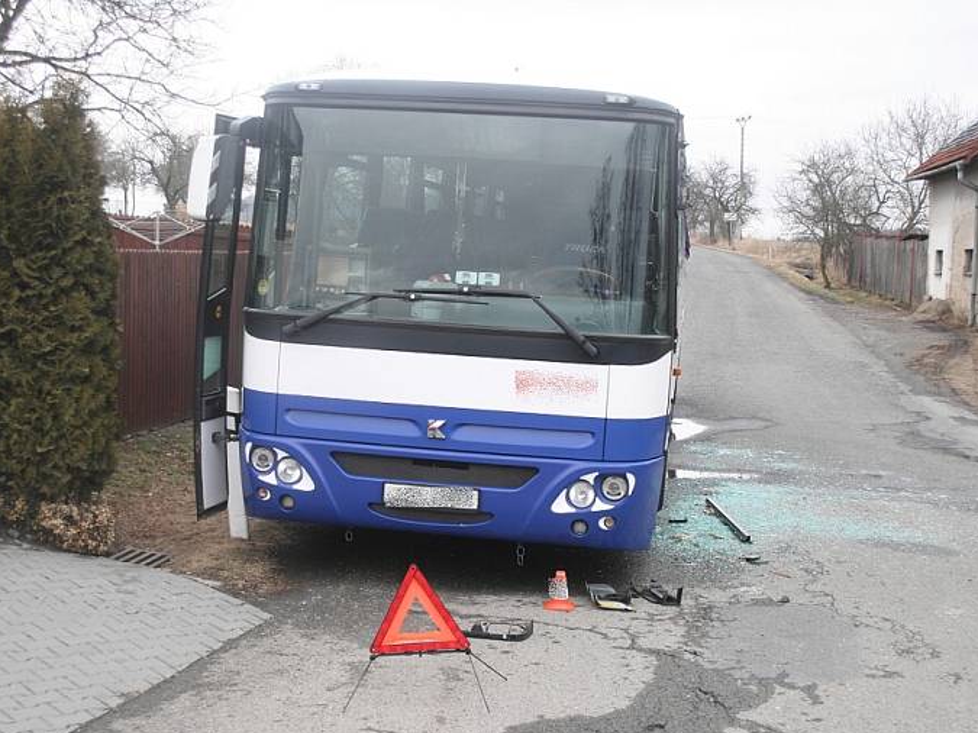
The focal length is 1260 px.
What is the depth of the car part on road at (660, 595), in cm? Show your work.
Edges: (630, 588), (683, 598)
Real size ≈ 32.3 cm
Size in the image = √((683 − 630)² + (598 − 588)²) = 54 px
Depth = focal length × real size ÷ size in the image = 1260 × 32.3 ÷ 54 = 753.7 cm
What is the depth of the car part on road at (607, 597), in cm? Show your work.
Edges: (588, 595), (631, 599)
Real size ≈ 25.3 cm
Size in the image = √((631 − 588)² + (599 − 595)²) = 43 px
Depth = focal length × real size ÷ size in the image = 1260 × 25.3 ÷ 43 = 741.3 cm
